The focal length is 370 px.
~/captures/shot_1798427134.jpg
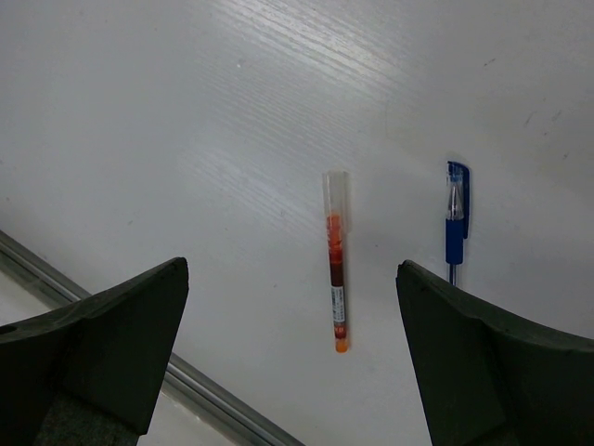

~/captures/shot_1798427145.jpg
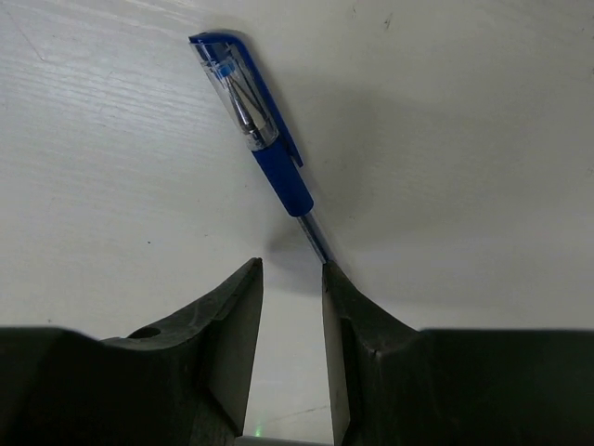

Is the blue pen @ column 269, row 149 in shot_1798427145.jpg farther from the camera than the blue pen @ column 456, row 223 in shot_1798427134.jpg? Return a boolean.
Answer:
false
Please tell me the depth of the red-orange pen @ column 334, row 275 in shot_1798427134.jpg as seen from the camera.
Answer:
26.3 centimetres
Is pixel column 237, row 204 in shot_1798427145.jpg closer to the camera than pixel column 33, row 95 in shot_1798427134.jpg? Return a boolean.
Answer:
true
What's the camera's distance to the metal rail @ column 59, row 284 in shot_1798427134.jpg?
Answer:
38.8 centimetres
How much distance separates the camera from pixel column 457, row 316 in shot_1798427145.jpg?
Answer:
18.6 centimetres
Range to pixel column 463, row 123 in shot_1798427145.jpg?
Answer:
11.5 centimetres
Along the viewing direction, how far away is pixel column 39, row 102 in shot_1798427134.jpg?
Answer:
31.7 centimetres
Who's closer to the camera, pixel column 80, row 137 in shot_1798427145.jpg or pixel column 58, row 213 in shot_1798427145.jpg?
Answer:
pixel column 80, row 137 in shot_1798427145.jpg
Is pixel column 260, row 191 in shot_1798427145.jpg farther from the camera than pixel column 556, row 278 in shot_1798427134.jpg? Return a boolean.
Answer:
false
